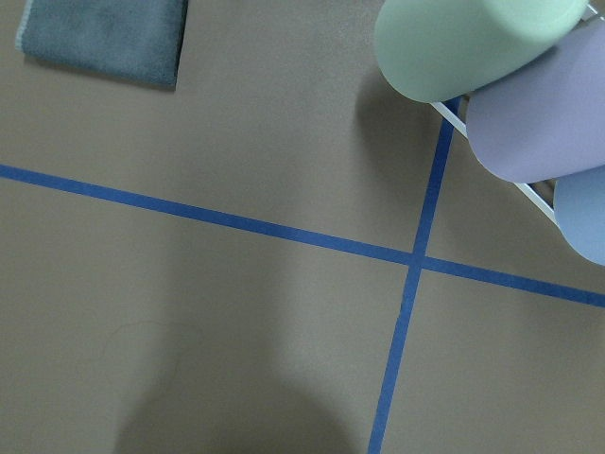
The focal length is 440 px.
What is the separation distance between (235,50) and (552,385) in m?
0.359

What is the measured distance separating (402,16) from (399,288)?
0.637 feet

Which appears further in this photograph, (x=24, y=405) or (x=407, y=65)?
(x=24, y=405)

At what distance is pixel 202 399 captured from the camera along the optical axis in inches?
13.73

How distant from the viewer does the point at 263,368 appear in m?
0.346

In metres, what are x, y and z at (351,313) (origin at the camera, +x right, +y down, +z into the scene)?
(0.037, 0.069, 0.343)

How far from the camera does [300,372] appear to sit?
0.345m

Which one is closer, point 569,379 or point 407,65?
point 407,65

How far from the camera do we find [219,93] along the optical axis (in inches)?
13.51

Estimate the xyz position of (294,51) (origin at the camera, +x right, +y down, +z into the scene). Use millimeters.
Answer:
(-7, -135, 340)

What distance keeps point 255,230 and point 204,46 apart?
14.9 centimetres

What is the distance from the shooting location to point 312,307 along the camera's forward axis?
0.344m

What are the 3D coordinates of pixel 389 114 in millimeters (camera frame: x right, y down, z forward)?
(67, -86, 339)

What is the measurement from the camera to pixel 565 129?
20.7cm

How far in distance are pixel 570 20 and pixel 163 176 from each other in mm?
281

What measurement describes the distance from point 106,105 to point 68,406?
24.4 cm

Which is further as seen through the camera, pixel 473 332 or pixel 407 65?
pixel 473 332

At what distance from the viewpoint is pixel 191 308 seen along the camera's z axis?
1.140 ft

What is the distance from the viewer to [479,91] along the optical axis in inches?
10.34

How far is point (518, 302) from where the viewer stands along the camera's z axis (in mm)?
338
